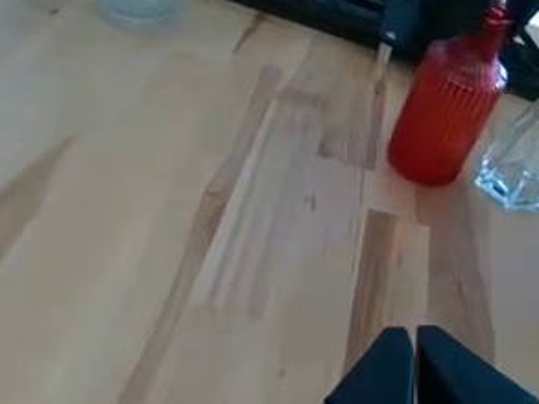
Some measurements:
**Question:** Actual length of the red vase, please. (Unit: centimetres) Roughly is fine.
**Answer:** approx. 13 centimetres

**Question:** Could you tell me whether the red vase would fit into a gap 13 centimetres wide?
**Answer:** yes

